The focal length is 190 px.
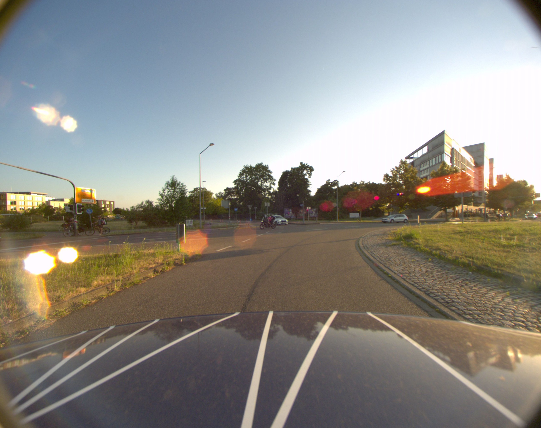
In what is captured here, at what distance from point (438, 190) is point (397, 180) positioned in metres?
7.57

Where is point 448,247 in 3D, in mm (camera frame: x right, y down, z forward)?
(6636, 1174, 7138)

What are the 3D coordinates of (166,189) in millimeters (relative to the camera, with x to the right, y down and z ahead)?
(-16046, -4090, 28871)

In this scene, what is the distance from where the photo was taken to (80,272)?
513cm

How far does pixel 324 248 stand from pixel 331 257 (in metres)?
1.72

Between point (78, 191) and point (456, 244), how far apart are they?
2793 cm

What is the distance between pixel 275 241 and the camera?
1172 centimetres

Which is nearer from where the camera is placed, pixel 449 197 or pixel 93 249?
pixel 93 249

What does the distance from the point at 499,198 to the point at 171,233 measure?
78.2m

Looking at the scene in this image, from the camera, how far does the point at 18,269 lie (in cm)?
559

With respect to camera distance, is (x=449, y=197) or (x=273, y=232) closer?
(x=273, y=232)

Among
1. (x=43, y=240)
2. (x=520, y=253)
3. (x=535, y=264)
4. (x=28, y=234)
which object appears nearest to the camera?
(x=535, y=264)

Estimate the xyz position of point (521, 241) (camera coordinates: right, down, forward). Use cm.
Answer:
(1054, 106, 801)

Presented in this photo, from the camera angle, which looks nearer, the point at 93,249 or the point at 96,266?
the point at 96,266

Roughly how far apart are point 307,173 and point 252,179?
66.5 ft

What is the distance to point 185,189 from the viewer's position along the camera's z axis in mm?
29572

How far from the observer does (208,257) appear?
7.67m

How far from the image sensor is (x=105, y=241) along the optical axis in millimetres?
14571

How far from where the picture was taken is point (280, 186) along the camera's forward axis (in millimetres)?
56542

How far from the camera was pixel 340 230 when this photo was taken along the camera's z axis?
17752 mm

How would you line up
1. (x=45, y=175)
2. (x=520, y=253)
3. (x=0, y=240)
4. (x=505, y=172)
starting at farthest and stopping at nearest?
(x=505, y=172) > (x=45, y=175) > (x=0, y=240) > (x=520, y=253)

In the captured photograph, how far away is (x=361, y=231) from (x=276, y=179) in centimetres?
5637

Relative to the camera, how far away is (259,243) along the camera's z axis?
1116cm
